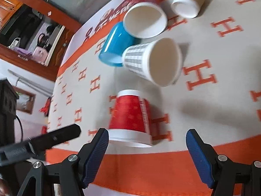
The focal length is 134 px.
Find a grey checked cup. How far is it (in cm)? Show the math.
Pixel: (152, 61)
Edge pixels: (147, 42), (158, 86)
Size in the image = √((158 - 147)² + (86 - 42)²) = 45 px
True size ≈ 6.6 cm
Distance = focal length · true size / size in the image = 134 · 6.6 / 45 = 19.7 cm
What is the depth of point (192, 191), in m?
0.15
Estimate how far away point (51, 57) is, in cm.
133.5
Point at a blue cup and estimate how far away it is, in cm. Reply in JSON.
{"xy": [115, 44], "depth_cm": 27.3}
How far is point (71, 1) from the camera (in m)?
0.59
